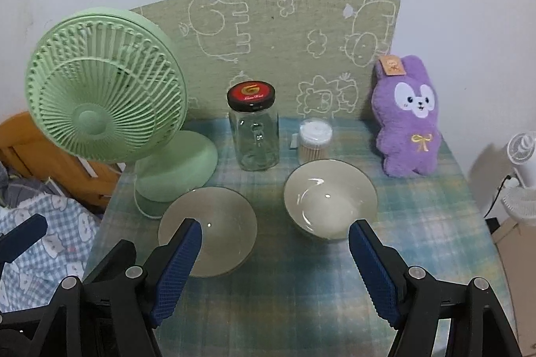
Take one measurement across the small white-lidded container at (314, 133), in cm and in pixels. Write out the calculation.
True size ≈ 5.2 cm
Edges: (298, 141), (330, 141)
Size in the image = 330 - 298 = 32 px
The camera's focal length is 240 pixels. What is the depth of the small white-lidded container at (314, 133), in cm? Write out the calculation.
Depth = focal length * true size / size in the image = 240 * 5.2 / 32 = 39.0 cm
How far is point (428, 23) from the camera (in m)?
0.34
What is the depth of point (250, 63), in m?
0.42
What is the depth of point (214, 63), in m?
0.42
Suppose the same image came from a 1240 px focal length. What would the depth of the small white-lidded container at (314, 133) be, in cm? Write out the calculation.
Depth = focal length * true size / size in the image = 1240 * 5.2 / 32 = 201.5 cm
